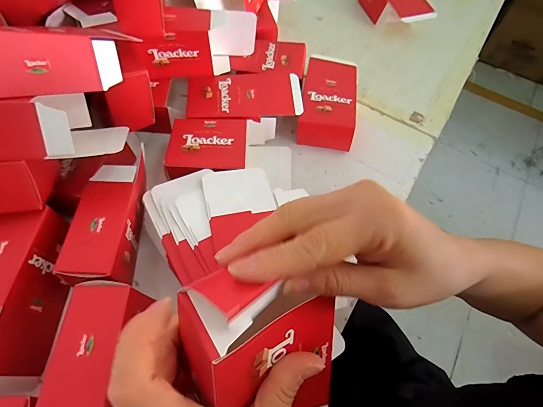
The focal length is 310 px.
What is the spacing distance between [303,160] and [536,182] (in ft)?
4.687

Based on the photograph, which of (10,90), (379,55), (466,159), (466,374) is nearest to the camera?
(10,90)

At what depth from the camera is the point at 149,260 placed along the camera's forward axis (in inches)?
15.00

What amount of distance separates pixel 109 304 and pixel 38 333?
99mm

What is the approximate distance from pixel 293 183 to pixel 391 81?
0.920 ft

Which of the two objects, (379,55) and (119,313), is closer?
(119,313)

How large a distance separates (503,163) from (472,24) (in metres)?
0.975

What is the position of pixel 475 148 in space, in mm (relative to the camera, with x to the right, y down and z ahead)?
(939, -252, 1439)

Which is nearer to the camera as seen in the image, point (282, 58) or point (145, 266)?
point (145, 266)

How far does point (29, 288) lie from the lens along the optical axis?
0.299 meters

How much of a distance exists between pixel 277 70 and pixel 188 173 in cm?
22.4

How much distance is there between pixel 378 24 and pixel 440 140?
1.026 m

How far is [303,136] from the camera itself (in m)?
0.459

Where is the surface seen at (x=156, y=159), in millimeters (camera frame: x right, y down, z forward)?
(-161, -62, 439)

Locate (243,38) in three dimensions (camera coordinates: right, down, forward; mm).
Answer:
(-42, -248, 471)

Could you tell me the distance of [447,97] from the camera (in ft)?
1.809

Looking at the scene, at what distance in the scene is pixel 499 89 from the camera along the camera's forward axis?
5.743ft

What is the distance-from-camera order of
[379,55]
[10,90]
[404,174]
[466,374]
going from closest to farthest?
1. [10,90]
2. [404,174]
3. [379,55]
4. [466,374]

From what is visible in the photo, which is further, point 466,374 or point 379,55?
point 466,374

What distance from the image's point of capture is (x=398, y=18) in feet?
1.970

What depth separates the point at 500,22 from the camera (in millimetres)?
1636

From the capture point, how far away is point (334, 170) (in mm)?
458

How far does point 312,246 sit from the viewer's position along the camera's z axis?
15.0 centimetres
